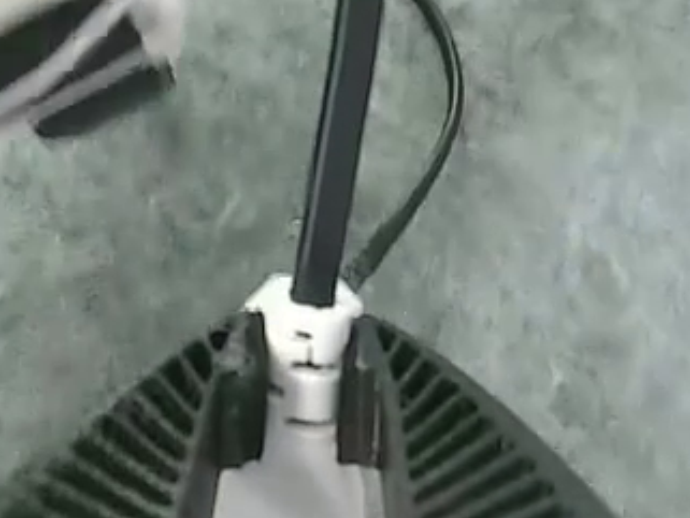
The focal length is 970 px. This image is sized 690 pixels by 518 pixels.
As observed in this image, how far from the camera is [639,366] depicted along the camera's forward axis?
0.773 feet

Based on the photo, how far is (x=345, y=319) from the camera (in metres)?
0.135

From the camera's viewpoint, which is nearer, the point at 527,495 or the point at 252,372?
the point at 527,495

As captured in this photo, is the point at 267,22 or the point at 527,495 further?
the point at 267,22

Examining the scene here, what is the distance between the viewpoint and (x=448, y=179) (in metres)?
0.252

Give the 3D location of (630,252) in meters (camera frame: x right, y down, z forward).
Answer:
(0.072, -0.002, 0.247)

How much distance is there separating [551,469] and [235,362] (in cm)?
4.0

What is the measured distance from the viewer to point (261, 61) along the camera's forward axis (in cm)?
26.3

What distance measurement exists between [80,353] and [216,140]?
64 mm

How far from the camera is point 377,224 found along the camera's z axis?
24.6 cm

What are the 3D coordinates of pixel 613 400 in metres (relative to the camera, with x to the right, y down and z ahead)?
(0.062, 0.033, 0.232)

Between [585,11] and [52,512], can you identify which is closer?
[52,512]

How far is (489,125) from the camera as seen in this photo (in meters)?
0.259

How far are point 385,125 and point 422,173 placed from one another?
0.017m

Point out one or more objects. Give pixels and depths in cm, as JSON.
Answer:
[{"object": "white plug", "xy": [295, 508], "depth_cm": 14.4}]

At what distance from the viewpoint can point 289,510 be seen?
144mm

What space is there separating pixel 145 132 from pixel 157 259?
0.036 m

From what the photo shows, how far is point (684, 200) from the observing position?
0.254 meters
